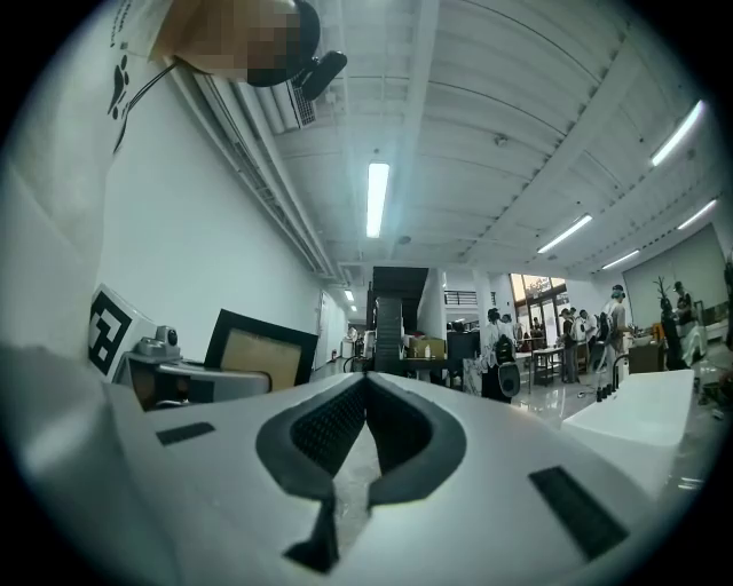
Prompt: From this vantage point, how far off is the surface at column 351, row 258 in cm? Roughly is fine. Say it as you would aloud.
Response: Three hundred forty-nine centimetres.

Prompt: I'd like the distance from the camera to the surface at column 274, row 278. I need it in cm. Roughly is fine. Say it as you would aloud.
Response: Two hundred twenty-three centimetres.

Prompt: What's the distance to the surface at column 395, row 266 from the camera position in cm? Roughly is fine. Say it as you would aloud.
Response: Three hundred forty-three centimetres.

